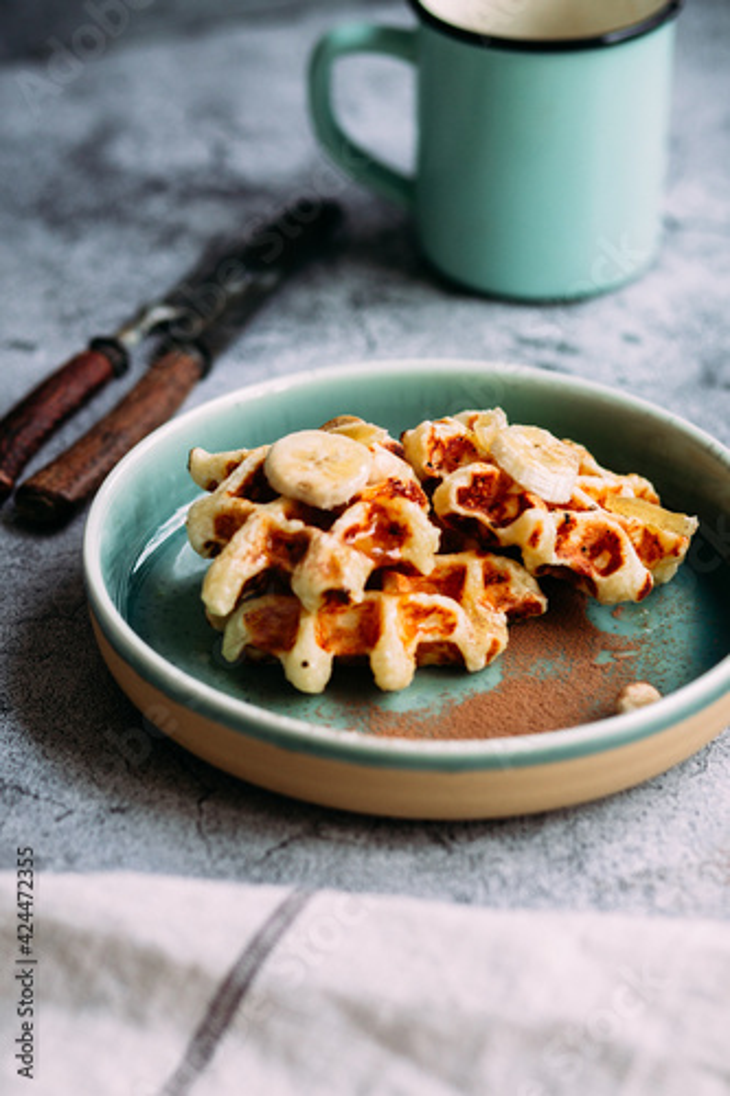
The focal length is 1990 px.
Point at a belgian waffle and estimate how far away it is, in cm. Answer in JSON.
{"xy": [391, 623], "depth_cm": 52.9}
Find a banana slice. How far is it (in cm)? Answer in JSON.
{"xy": [318, 467], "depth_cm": 54.1}
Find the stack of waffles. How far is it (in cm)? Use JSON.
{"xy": [413, 542], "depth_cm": 53.7}
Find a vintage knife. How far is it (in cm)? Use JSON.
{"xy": [176, 364], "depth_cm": 69.4}
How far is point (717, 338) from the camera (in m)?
0.737
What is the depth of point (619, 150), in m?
0.711
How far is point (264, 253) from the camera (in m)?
0.768
